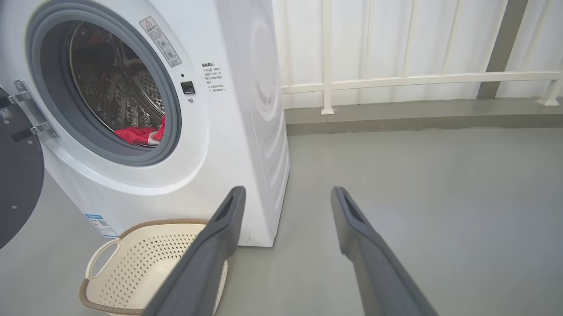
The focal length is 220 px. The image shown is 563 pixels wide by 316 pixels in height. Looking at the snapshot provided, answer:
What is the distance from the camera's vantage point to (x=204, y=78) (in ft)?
1.135

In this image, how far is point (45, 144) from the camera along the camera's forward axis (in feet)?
1.592

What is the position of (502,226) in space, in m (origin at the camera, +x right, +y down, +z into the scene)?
(0.581, 0.181, 0.536)

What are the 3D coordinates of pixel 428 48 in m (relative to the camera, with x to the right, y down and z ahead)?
(0.687, -0.507, 0.973)

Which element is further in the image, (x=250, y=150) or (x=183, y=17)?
(x=250, y=150)

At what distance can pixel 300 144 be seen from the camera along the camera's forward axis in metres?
1.067

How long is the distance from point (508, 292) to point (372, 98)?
98.0cm

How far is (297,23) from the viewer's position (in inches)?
38.77

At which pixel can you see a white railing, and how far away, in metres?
[418, 79], 1.021 metres

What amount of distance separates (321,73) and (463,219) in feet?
2.754

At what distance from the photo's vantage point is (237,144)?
15.87 inches

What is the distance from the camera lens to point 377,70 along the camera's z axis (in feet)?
3.466

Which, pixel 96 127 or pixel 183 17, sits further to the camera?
pixel 96 127

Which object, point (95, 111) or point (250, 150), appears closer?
point (250, 150)

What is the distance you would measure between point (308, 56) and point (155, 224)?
957 millimetres

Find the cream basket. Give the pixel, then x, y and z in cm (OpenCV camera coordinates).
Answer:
(145,259), at (-35.9, 27.3, 56.6)

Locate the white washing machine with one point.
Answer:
(228, 131)

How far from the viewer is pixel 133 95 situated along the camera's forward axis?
677 millimetres

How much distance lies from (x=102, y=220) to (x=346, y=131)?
40.56 inches

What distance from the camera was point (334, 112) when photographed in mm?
1167
